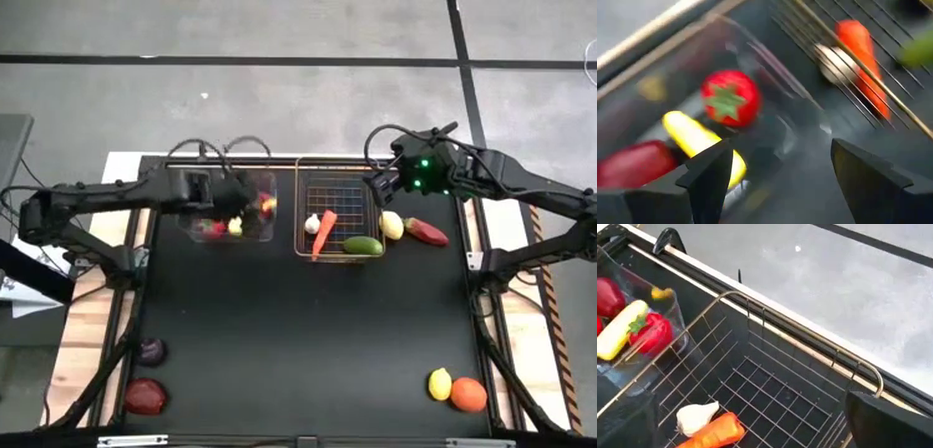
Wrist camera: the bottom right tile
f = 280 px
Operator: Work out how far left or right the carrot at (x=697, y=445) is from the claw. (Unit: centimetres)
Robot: That's 5.5 cm left.
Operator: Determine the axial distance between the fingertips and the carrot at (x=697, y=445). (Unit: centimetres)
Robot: Still 20.0 cm.
